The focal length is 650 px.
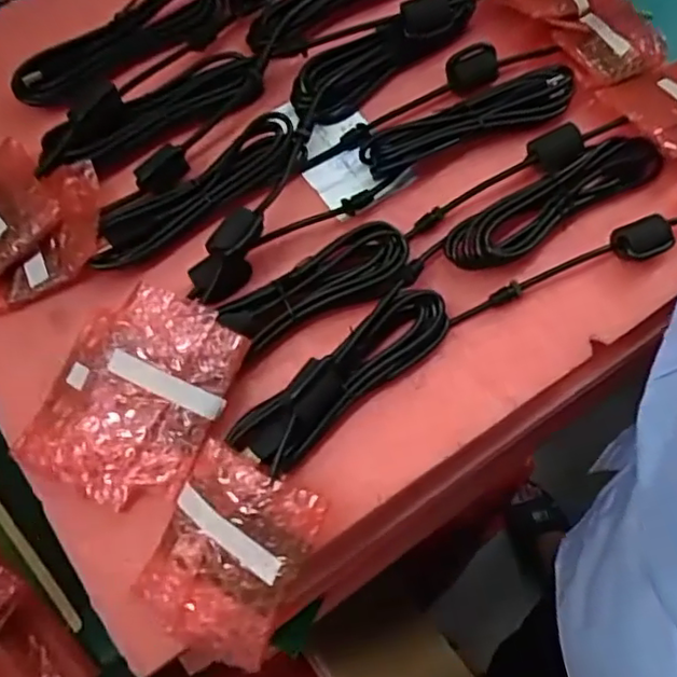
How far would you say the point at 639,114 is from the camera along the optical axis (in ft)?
1.376

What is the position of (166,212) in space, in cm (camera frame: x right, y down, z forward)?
(-10.2, -7.5, 38.9)

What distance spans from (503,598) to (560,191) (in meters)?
0.900

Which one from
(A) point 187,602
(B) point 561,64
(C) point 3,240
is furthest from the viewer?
(B) point 561,64

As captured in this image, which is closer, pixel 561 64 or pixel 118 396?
pixel 118 396

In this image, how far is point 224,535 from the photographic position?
0.321 meters

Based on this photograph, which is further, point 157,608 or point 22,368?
point 22,368

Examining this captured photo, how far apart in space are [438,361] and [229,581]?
0.531 ft

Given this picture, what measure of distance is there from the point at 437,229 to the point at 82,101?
0.805 feet

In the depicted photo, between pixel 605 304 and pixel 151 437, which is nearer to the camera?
pixel 151 437

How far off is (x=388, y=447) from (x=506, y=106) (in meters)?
0.235

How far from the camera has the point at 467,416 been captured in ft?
1.196

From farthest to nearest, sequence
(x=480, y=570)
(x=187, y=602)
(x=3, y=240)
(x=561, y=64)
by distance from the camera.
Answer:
1. (x=480, y=570)
2. (x=561, y=64)
3. (x=3, y=240)
4. (x=187, y=602)

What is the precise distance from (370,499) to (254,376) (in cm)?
9.4

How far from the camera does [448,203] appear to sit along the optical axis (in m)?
0.404

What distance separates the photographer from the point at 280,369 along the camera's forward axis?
0.374 metres

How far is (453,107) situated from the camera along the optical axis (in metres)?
0.423

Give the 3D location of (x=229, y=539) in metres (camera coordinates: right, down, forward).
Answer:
(-0.054, 0.099, 0.320)

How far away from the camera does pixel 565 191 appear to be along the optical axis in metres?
0.402

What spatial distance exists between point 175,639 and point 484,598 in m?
0.907

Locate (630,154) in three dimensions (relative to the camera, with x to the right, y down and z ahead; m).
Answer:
(0.185, -0.117, 0.414)

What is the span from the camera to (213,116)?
0.420 metres

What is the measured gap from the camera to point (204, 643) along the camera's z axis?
0.320 meters
